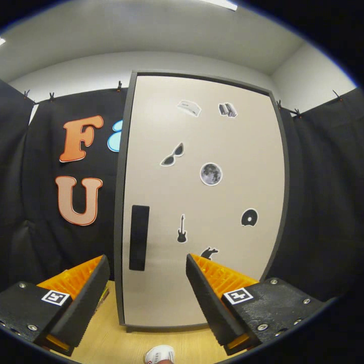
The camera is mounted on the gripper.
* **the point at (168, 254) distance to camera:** 29.1 centimetres
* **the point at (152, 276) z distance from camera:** 28.5 centimetres
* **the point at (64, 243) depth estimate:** 71.0 centimetres
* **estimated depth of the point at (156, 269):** 28.6 centimetres
